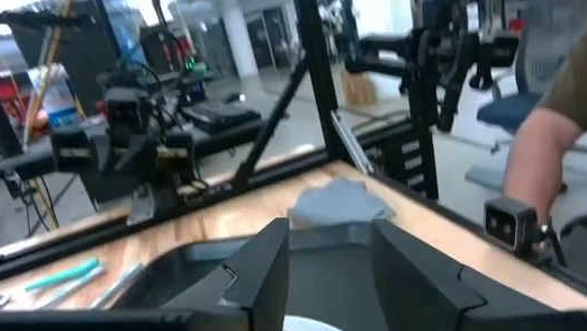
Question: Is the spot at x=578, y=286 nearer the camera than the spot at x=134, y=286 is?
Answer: Yes

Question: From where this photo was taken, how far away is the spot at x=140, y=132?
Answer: 54.0 centimetres

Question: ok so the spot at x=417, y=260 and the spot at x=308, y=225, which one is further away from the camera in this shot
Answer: The spot at x=308, y=225

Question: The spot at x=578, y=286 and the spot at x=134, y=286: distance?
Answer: 54.5 centimetres

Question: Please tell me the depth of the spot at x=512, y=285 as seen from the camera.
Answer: 35.2 centimetres

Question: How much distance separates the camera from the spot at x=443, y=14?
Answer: 65.7 centimetres

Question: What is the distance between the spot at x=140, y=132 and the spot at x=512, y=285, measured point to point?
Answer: 50.9 centimetres

